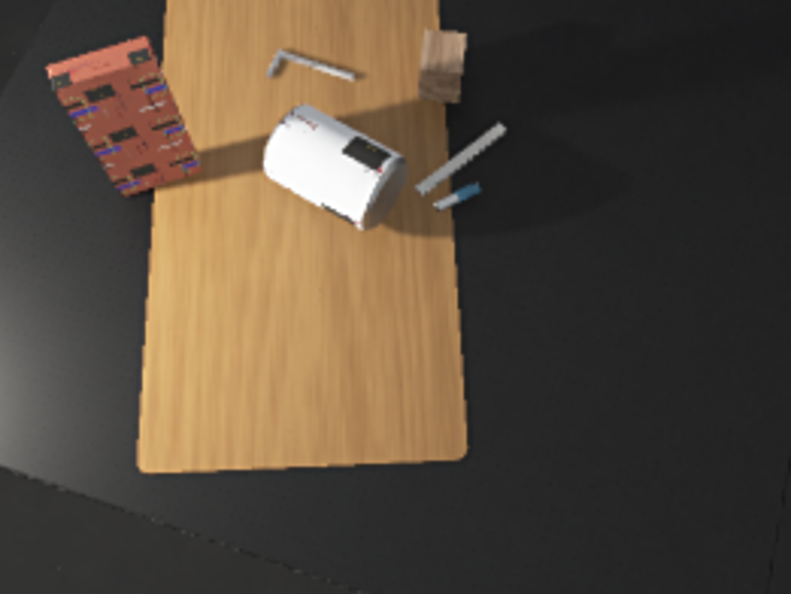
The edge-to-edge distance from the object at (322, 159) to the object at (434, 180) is 15 millimeters.
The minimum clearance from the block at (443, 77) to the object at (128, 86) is 217 millimeters.
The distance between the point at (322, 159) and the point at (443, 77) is 152 millimeters.
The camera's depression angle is 69°.
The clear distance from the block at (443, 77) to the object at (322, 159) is 84 millimeters.
